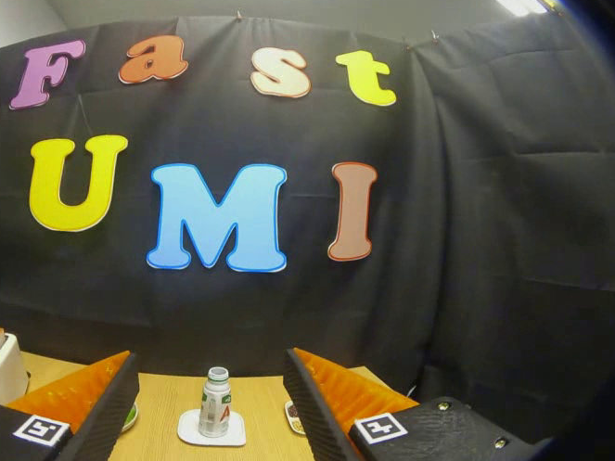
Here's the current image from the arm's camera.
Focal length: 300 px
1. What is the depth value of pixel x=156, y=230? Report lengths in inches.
It's roughly 26.5 inches from the lens.
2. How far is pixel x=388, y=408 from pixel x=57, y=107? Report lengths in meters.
Somewhere around 0.984 meters.
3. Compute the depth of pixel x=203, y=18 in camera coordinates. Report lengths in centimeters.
About 69.8 centimeters.
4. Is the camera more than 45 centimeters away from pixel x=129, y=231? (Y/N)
Y
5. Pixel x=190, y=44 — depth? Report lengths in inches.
Maybe 27.1 inches.
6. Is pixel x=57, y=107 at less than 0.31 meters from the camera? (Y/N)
N
